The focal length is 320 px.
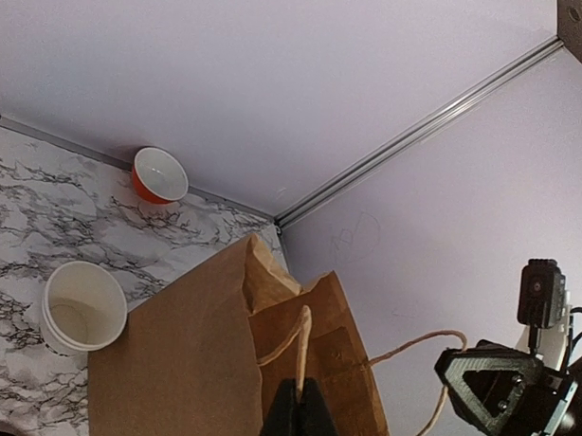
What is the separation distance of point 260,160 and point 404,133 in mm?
370

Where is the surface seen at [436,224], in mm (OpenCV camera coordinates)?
(334, 13, 685)

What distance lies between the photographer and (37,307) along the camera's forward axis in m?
0.304

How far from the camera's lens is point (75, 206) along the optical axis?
0.423 metres

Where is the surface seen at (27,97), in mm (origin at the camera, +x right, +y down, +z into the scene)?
(-427, -198, 374)

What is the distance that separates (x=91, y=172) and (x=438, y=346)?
771 millimetres

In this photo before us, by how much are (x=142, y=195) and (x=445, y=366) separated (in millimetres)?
522

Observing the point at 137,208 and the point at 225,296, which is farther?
the point at 137,208

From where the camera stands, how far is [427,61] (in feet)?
1.886

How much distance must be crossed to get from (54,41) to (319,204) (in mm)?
735

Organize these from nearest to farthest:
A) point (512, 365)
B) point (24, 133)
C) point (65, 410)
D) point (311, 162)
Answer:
point (512, 365)
point (65, 410)
point (24, 133)
point (311, 162)

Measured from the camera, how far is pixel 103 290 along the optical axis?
0.984 feet

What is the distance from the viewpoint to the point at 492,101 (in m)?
0.653

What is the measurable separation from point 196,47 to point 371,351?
72.0 centimetres

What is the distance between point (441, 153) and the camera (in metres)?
0.715

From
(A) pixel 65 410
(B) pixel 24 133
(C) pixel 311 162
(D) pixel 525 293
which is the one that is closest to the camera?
(D) pixel 525 293

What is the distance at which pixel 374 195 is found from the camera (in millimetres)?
799

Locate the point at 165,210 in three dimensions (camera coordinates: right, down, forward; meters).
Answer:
(-0.241, -0.014, 0.582)

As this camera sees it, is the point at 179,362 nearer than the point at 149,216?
Yes

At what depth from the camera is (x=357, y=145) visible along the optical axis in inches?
29.86

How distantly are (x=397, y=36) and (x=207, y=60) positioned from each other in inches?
13.58

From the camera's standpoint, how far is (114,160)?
0.538 m
